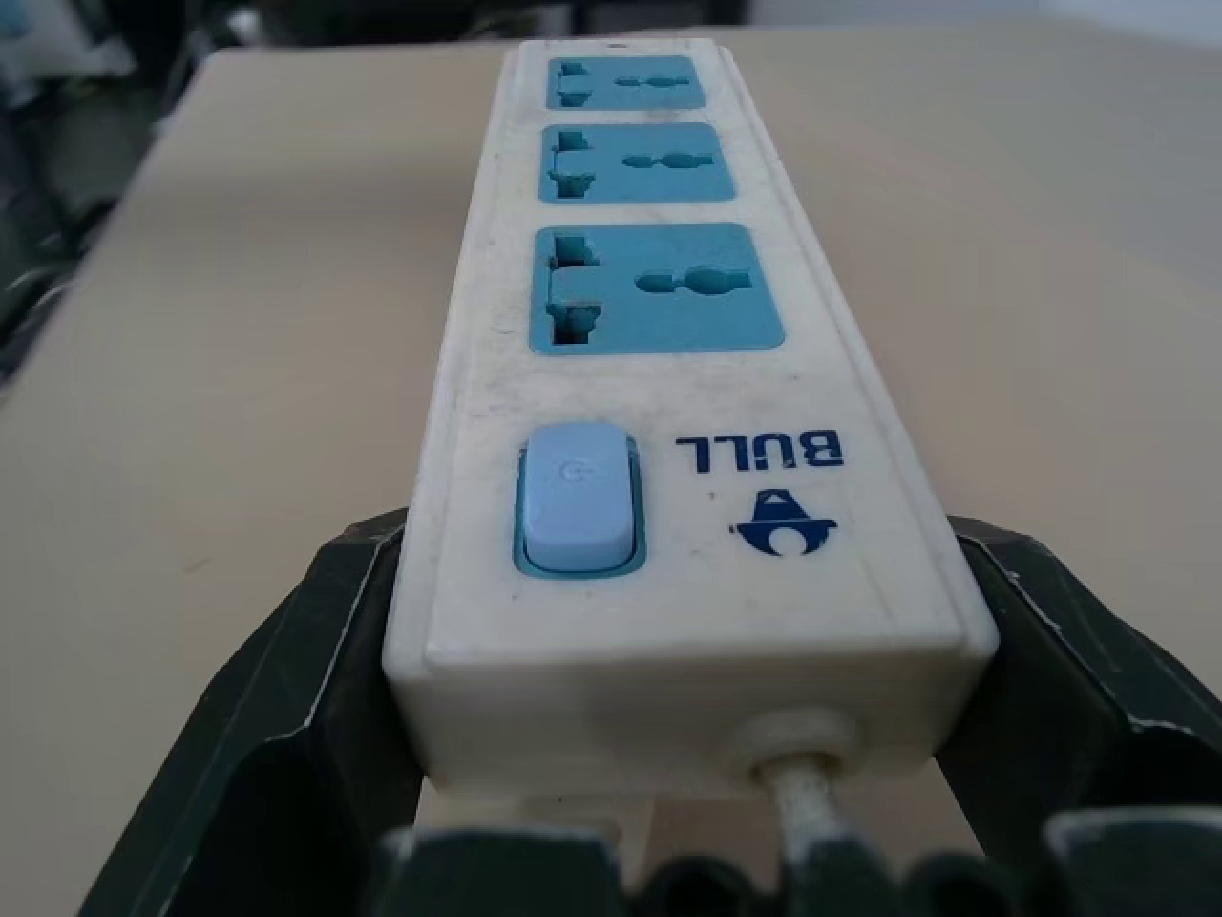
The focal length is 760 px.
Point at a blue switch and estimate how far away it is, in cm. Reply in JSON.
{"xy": [579, 520], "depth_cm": 6.9}
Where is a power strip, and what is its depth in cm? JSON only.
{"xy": [684, 574], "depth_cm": 6.9}
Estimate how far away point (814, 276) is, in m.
0.11
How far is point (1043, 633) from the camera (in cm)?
6.3
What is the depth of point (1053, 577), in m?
0.07
